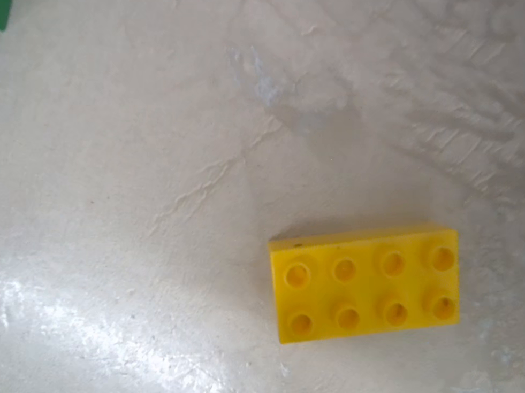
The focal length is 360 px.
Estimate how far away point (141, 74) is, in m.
0.13
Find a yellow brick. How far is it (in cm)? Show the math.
Pixel: (357, 283)
Edge pixels: (274, 292), (457, 272)
Apparent size = sqrt((457 - 274)**2 + (292 - 272)**2) = 184 px
True size ~ 6.3 cm
Distance = focal length * true size / apparent size = 360 * 6.3 / 184 = 12.3 cm
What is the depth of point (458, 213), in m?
0.14
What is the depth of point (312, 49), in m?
0.13
